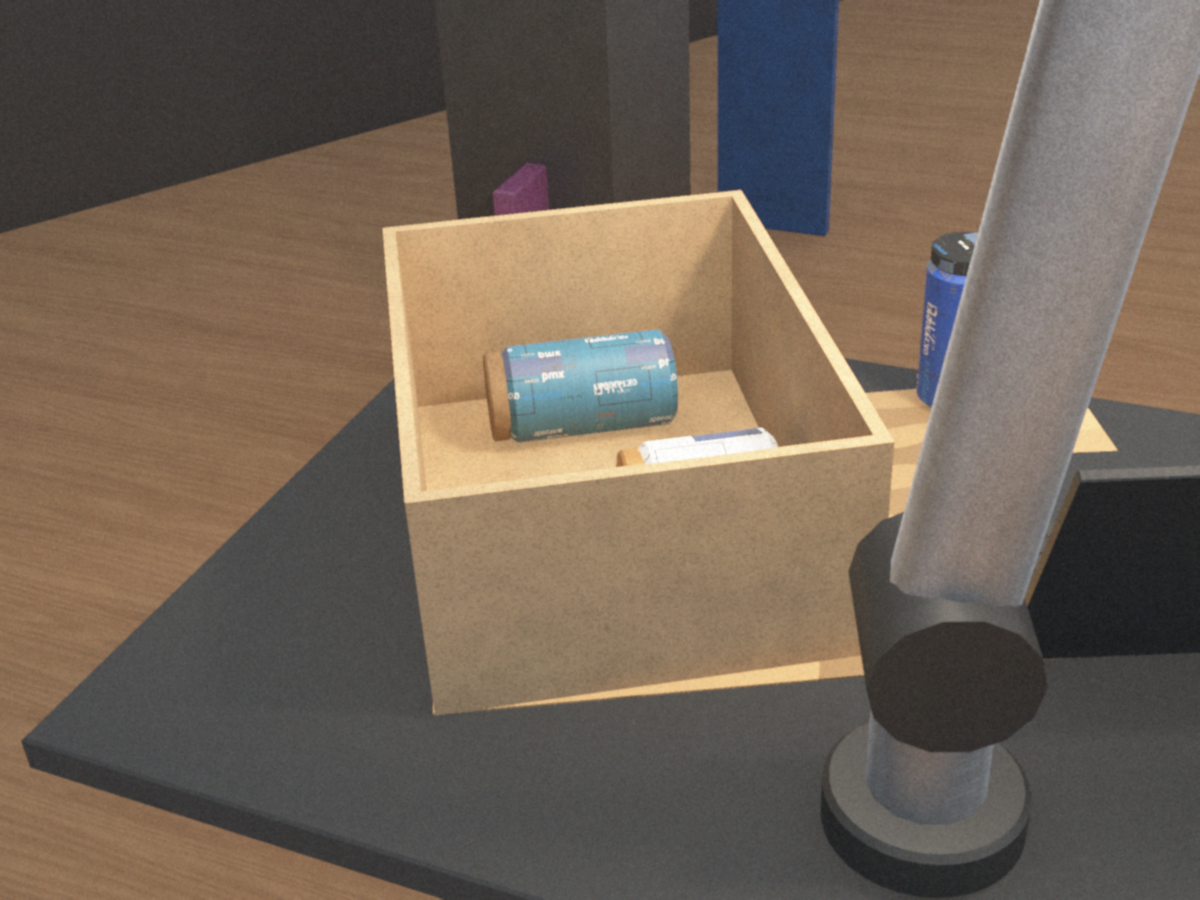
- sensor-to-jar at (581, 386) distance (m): 1.18
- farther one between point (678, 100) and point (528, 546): point (678, 100)
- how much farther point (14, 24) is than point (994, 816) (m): 2.59
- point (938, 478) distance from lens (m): 0.71
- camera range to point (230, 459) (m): 2.69
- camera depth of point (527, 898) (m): 0.84
